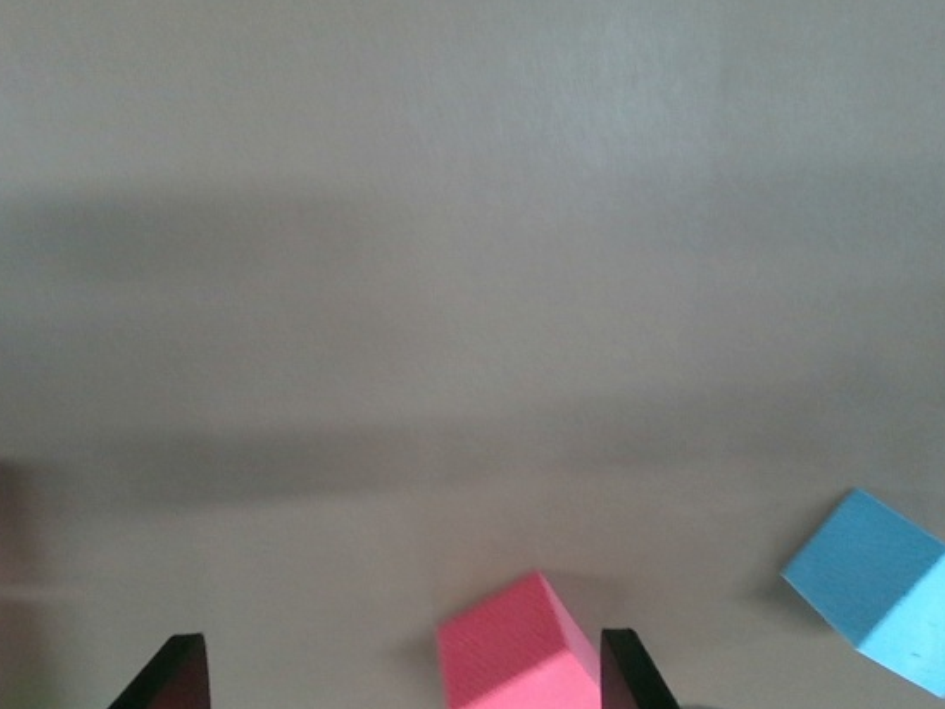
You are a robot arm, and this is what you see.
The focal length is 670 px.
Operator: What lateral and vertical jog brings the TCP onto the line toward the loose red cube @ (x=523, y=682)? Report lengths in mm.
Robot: Roughly 43 millimeters right and 70 millimeters down.
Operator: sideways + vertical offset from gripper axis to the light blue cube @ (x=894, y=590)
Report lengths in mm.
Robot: It's 206 millimeters right and 38 millimeters down in the gripper's frame.
